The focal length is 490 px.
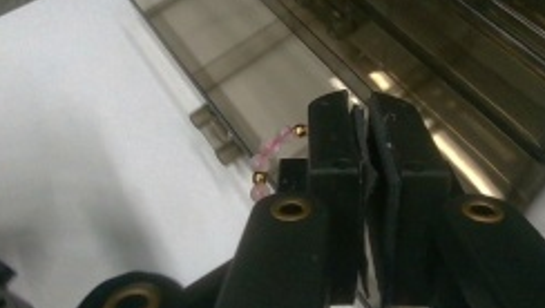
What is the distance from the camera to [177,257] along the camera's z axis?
0.229 meters

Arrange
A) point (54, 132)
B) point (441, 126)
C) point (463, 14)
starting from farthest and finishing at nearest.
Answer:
point (54, 132) → point (441, 126) → point (463, 14)

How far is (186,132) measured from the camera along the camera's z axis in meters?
0.258

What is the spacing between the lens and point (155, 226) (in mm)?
237

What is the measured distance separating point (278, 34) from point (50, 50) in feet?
0.460

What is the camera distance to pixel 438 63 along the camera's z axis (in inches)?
6.67

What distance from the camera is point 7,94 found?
0.950ft

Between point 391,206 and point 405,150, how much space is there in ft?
0.033

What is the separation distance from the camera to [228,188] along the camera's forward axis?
24.0 centimetres

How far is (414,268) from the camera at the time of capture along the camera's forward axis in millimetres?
79

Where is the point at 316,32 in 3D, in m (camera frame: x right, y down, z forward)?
(0.023, -0.064, 0.248)

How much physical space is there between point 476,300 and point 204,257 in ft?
0.583

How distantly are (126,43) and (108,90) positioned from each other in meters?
0.034

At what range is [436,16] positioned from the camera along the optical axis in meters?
0.154

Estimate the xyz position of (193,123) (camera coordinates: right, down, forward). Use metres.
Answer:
(-0.038, -0.015, 0.241)

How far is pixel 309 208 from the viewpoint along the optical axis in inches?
2.89

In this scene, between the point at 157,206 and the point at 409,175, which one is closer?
the point at 409,175

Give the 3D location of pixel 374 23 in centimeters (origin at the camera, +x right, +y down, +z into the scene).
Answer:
(4.2, -5.4, 19.3)

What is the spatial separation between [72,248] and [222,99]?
102mm

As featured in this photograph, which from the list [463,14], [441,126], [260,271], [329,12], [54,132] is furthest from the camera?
[54,132]

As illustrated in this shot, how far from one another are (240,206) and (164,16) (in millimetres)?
136

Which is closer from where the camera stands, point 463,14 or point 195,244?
point 463,14

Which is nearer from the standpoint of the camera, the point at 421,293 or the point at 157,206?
the point at 421,293
